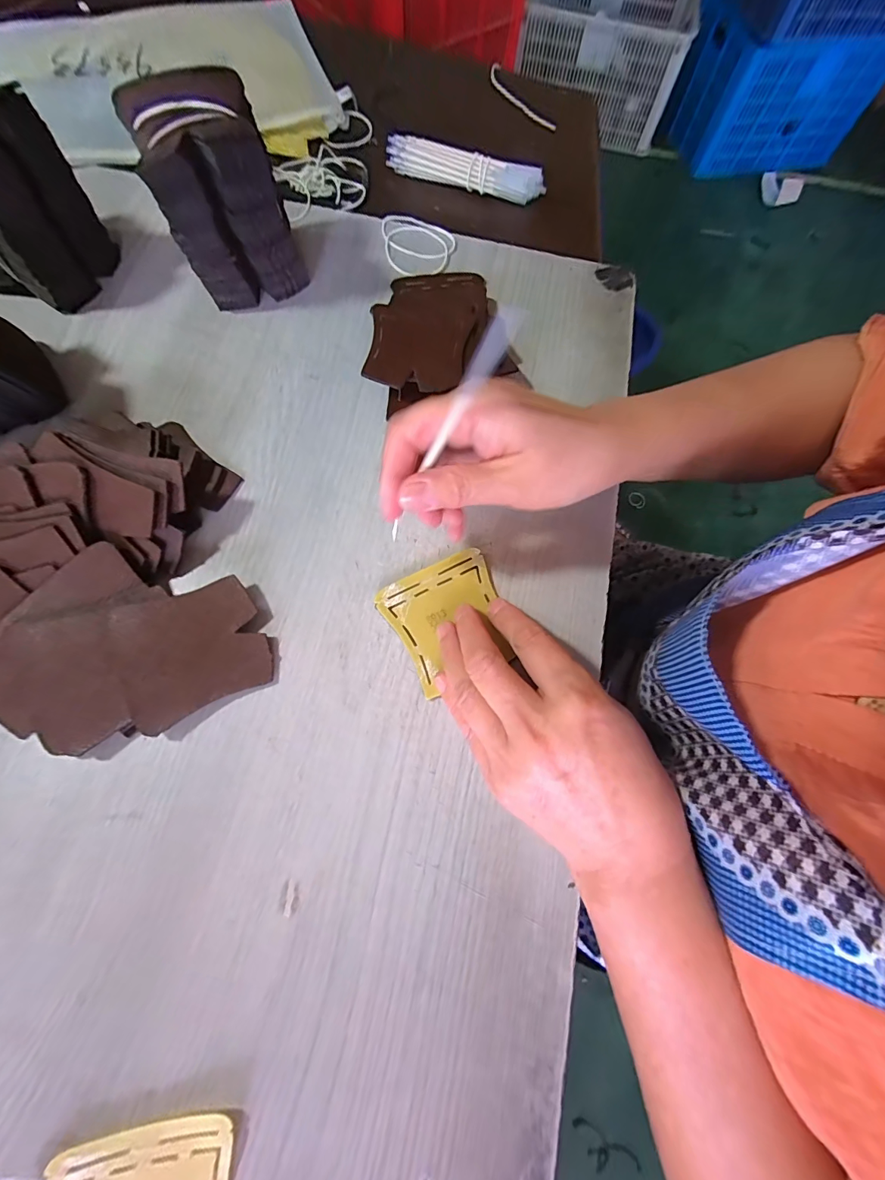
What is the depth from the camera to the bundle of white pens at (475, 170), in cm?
38.1
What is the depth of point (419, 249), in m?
0.36
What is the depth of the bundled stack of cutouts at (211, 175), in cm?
29.8
